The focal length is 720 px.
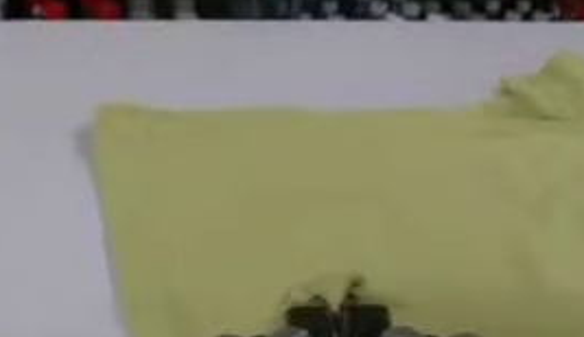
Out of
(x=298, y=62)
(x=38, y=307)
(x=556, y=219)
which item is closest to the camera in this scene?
(x=38, y=307)

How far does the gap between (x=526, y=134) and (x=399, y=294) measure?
0.655 feet

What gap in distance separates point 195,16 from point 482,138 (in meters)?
0.856

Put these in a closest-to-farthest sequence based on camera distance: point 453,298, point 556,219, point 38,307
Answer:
point 38,307
point 453,298
point 556,219

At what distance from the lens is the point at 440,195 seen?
0.403 metres

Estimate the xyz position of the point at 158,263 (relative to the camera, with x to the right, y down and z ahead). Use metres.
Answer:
(-0.060, 0.042, 0.324)

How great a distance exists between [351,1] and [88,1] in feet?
1.577

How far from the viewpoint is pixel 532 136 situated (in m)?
0.474

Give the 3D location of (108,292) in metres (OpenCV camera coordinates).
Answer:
(-0.077, 0.051, 0.303)

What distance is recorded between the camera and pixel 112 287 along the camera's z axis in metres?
0.306

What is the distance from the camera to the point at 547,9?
144.0cm

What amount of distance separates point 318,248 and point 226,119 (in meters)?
0.123

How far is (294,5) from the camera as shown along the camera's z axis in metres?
1.037

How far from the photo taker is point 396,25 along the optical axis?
0.616 m

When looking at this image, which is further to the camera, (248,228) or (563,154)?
(563,154)

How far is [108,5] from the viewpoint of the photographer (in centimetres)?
107.0

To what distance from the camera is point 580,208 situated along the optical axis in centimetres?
40.8

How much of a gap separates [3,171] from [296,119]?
0.572ft

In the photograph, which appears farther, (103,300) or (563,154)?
(563,154)

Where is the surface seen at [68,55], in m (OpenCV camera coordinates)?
(-0.150, -0.076, 0.482)

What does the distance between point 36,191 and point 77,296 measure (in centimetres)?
7.8

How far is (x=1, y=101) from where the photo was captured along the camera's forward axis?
421 mm
